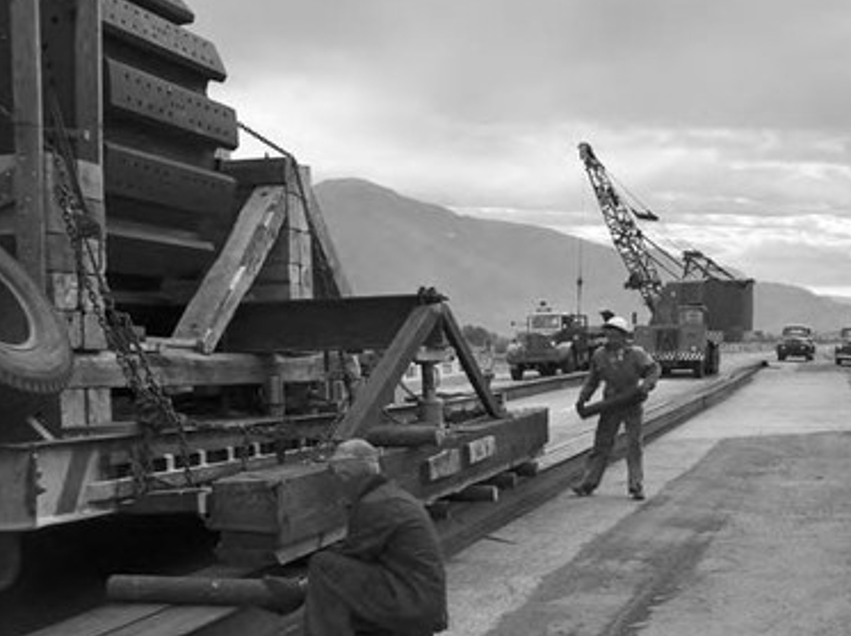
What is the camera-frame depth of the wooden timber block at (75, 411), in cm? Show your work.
Edges: (73, 389), (73, 428)
Physical size parallel to the image plane ≈ 19.2 cm
Size in pixels = 428 - 389 = 39 px
Focal length ≈ 1200 px
Distance = focal length * physical size / size in pixels = 1200 * 19.2 / 39 = 590.8 cm
